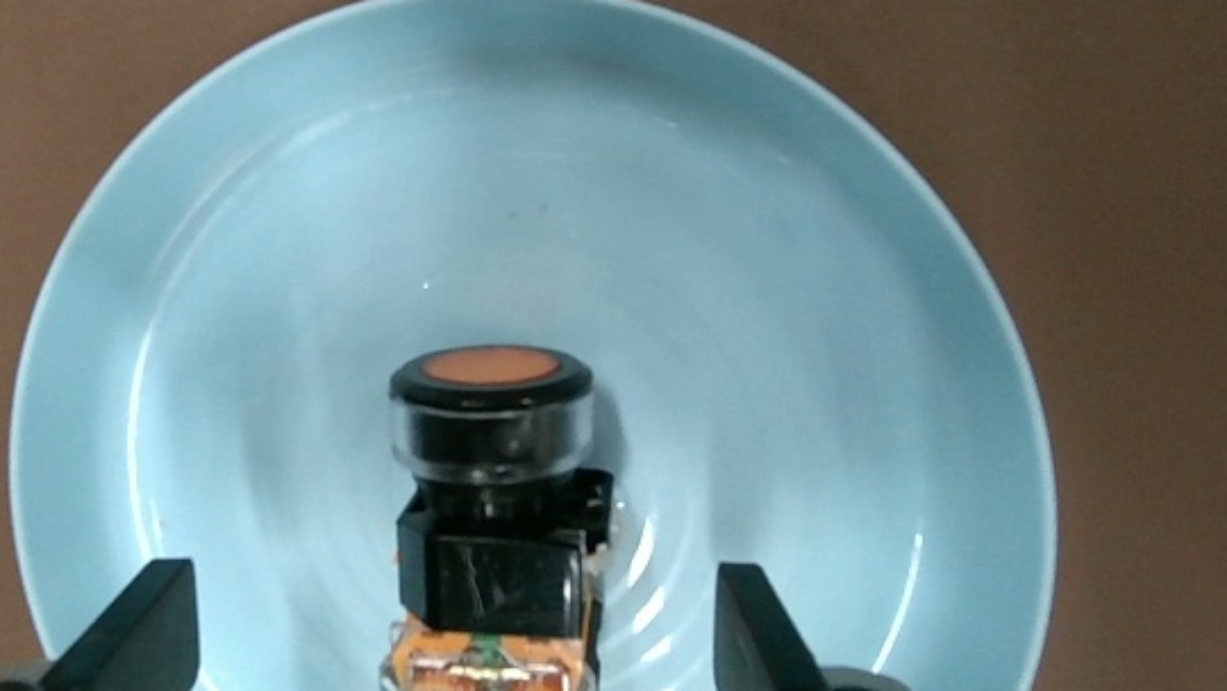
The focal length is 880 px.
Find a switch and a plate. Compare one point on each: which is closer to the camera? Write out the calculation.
Switch: pixel (489, 562), depth ≈ 14.4 cm
Plate: pixel (232, 221), depth ≈ 17.0 cm
Comparison: 14.4 < 17.0
Closer: switch
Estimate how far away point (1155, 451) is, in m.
0.15
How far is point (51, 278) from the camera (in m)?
0.16
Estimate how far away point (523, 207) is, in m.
0.16
